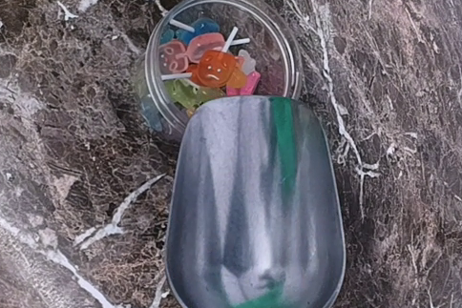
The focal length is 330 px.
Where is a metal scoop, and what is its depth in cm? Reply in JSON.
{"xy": [265, 136], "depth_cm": 12.4}
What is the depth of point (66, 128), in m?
0.172
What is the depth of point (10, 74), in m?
0.151
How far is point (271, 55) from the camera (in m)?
0.220
